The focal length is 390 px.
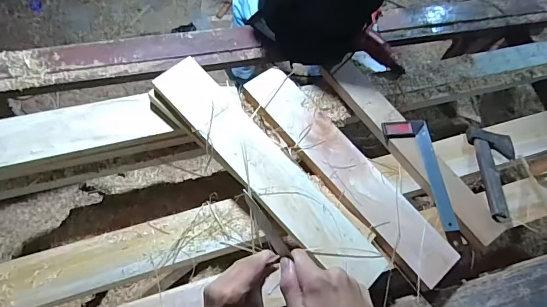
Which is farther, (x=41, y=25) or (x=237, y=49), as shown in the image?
(x=41, y=25)

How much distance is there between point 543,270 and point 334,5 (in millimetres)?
831

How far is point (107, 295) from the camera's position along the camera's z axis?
1207 millimetres

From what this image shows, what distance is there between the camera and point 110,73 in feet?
3.692

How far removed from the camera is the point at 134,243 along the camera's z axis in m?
0.898

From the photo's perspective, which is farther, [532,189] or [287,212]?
[532,189]

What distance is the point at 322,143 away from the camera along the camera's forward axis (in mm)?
1012

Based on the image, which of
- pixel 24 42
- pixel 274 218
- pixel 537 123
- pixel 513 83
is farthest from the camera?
pixel 24 42

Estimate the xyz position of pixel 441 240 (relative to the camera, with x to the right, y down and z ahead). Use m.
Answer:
(0.400, 0.209, 0.933)

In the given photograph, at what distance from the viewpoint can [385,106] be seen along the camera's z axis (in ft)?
3.545

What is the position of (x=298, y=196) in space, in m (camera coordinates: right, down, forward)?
(0.056, 0.099, 0.889)

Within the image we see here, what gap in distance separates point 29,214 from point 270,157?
100.9cm

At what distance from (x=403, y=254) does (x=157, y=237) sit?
57.1 centimetres

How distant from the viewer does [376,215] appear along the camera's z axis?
93.7 centimetres

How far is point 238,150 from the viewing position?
35.95 inches

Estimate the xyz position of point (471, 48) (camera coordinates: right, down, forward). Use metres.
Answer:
(0.804, -0.429, 1.589)

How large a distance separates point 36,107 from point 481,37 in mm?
1943

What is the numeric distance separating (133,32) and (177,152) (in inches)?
44.95

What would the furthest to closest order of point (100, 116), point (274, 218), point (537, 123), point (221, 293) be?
point (537, 123) → point (100, 116) → point (274, 218) → point (221, 293)

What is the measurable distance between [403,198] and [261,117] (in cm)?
42.5

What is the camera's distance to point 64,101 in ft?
5.621

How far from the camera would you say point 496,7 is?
4.534 feet

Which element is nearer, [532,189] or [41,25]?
[532,189]
